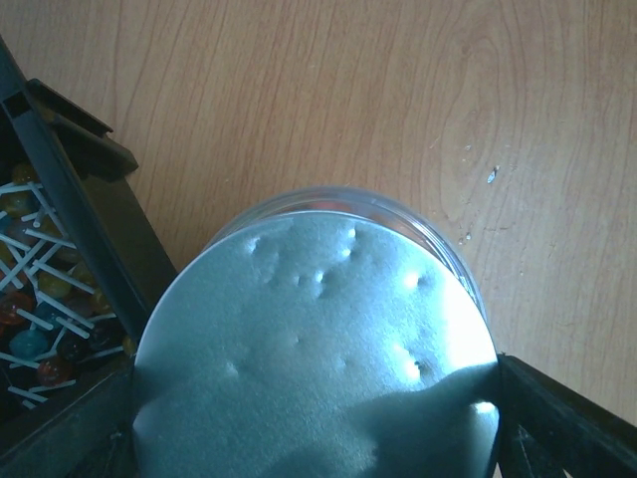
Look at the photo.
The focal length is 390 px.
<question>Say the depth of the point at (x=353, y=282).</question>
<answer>0.086 metres</answer>
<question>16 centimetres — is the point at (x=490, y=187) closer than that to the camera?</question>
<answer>no</answer>
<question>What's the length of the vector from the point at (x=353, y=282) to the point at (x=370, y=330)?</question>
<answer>0.011 metres</answer>
